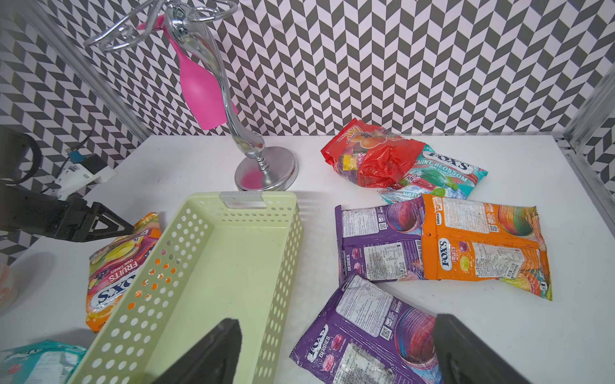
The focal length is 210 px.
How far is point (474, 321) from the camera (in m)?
0.283
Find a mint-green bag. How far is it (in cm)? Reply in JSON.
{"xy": [446, 172], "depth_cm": 40.7}
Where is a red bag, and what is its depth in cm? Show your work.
Position in the image: (369, 156)
Edge pixels: (330, 141), (408, 170)
Size in the image = sqrt((408 - 330)**2 + (170 - 141)**2) = 83 px
True size ~ 17.0 cm
Depth = focal length * true size / size in the image = 210 * 17.0 / 83 = 43.0 cm
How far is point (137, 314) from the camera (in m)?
0.288
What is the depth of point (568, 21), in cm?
33.3
